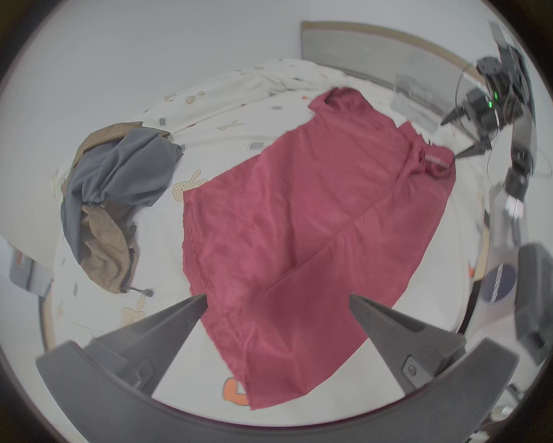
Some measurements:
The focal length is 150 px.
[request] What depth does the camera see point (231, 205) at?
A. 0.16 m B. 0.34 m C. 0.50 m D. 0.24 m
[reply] D.
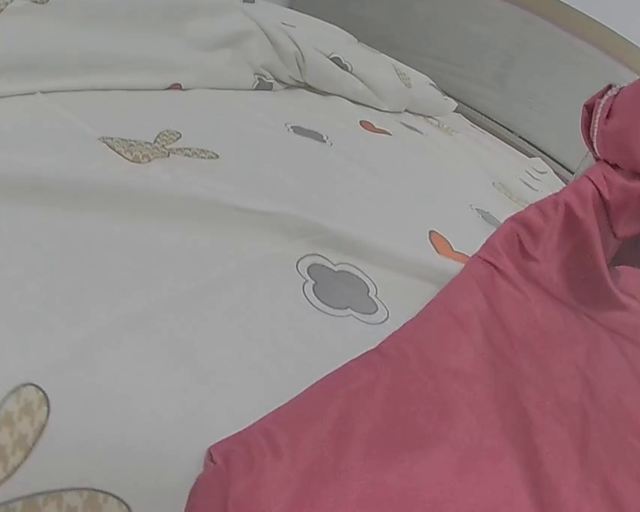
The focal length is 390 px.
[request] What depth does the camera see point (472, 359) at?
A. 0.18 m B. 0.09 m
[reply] A.
